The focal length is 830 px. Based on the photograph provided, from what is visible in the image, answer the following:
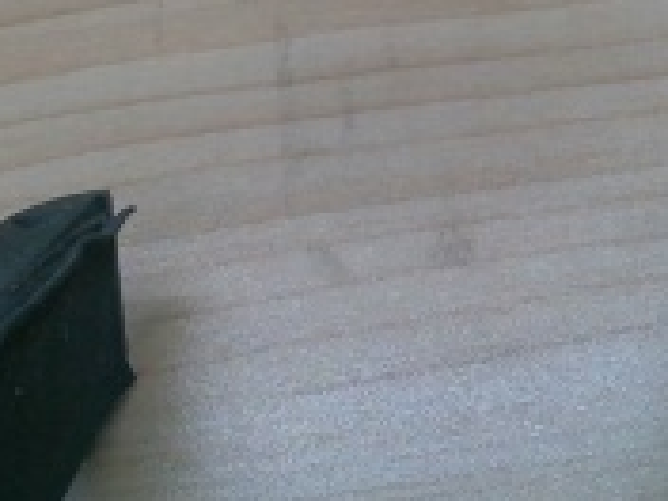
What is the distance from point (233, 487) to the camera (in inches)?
4.11

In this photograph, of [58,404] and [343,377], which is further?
[343,377]

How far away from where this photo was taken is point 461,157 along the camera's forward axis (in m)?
0.119

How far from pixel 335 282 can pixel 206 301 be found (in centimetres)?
1.8

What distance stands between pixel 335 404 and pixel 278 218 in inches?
1.08

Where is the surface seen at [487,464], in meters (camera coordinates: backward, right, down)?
(-0.104, 0.019, 0.026)

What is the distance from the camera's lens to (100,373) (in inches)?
3.45

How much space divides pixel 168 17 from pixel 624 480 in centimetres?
9.5

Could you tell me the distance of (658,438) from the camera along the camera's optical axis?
0.341 ft

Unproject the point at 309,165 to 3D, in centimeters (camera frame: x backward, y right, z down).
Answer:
(-12.0, -0.3, -1.3)

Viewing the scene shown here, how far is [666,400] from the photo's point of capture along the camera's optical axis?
0.106 metres

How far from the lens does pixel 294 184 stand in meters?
0.119

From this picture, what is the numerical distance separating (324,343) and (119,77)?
53mm

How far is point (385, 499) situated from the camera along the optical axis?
10.3 cm

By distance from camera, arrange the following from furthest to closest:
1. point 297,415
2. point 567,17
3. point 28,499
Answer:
1. point 567,17
2. point 297,415
3. point 28,499

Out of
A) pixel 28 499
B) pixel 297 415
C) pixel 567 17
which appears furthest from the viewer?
pixel 567 17

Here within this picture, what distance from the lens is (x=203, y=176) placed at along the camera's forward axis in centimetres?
12.0

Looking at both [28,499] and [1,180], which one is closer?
[28,499]

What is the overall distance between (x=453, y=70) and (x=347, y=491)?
6.3 cm

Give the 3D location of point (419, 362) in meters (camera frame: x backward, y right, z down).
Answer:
(-0.109, 0.011, 0.014)

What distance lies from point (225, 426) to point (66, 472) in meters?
0.029

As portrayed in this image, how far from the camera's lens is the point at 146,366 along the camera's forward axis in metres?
0.111

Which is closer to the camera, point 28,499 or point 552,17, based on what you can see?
point 28,499
